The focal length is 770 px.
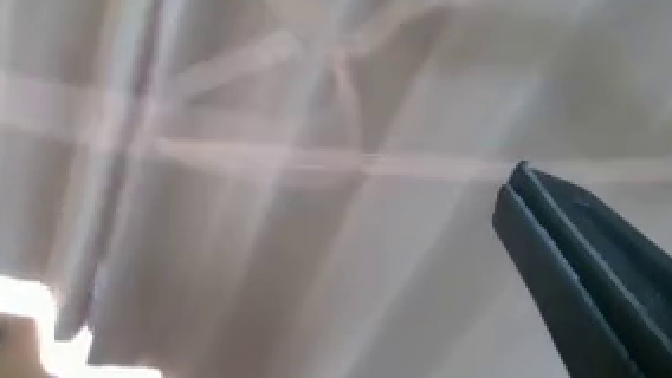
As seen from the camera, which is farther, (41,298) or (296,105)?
(41,298)

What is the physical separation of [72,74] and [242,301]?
0.36 metres

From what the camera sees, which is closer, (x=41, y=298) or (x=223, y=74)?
(x=223, y=74)

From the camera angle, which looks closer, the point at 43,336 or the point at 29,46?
the point at 29,46

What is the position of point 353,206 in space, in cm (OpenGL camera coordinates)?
(1.6, -2.0, -83.9)

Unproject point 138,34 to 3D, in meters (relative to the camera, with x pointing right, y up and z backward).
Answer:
(-0.220, 0.174, -0.848)

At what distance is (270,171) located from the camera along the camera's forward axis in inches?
34.04

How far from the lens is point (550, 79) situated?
68.8cm

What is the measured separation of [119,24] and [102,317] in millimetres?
515

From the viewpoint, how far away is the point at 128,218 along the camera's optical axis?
101.8 cm

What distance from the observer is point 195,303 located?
1.05 metres

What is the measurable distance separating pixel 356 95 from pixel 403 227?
14.9 cm

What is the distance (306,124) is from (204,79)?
12.7 centimetres

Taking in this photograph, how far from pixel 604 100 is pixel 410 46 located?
0.16 metres

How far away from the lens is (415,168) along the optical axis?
784 millimetres

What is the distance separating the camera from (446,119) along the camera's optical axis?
2.442 feet

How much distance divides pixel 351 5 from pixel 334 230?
0.25 metres

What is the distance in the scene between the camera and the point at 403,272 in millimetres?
855

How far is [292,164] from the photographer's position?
84.5cm

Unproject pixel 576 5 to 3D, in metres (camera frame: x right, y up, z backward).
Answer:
(0.180, 0.140, -0.650)

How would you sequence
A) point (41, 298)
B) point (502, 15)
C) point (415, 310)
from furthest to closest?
point (41, 298)
point (415, 310)
point (502, 15)

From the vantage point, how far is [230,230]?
940 millimetres

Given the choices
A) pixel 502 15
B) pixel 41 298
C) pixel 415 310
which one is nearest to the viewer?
pixel 502 15
